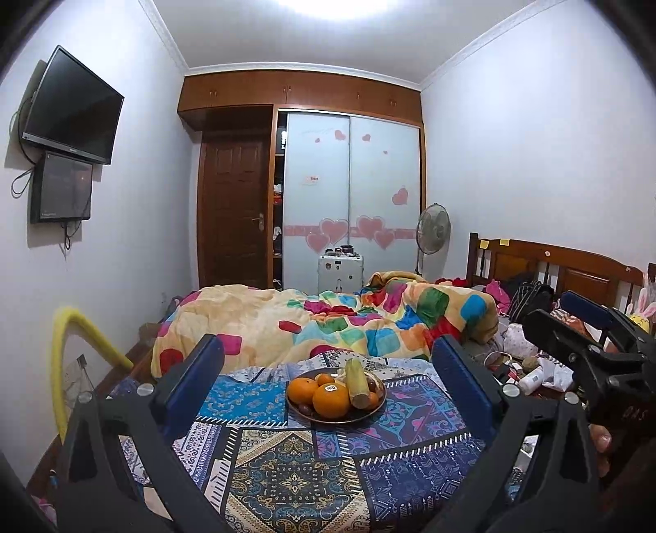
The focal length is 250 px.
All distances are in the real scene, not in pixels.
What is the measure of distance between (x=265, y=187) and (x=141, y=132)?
1.57m

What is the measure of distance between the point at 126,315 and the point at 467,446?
1.88 metres

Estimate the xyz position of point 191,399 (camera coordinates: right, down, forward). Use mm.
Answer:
(-55, 54, 79)

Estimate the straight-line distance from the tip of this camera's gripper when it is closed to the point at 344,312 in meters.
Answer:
1.05

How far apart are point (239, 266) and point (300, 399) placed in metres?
2.58

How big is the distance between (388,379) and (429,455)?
0.768ft

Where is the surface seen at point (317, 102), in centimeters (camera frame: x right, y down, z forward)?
(-10.5, -157.2, 208.5)

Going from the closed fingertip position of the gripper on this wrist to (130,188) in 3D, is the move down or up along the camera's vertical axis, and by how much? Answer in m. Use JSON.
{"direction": "up", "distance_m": 0.563}

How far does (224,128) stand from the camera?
249.3 centimetres

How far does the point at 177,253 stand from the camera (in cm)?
228.3

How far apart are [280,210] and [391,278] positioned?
4.407 ft

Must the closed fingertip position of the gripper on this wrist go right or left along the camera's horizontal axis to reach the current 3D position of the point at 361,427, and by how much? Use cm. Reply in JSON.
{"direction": "right", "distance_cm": 5.7}

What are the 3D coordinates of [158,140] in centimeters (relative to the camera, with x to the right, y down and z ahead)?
(-146.2, -105.8, 160.0)

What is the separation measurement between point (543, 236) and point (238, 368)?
1630mm

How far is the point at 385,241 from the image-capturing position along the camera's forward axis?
2419mm

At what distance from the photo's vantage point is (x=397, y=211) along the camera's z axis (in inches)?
94.68

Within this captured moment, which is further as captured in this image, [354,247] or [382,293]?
[354,247]

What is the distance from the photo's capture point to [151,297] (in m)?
1.67

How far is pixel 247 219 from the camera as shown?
273.1cm

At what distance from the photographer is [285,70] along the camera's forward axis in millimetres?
1958

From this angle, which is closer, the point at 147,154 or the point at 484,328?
the point at 484,328

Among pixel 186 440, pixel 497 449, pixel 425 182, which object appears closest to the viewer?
pixel 497 449

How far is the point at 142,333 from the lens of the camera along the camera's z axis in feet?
4.76

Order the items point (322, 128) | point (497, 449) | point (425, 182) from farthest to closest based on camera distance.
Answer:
point (425, 182) → point (322, 128) → point (497, 449)

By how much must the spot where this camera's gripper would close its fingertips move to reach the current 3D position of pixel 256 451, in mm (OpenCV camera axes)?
(-112, 256, 170)

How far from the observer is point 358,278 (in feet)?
6.62
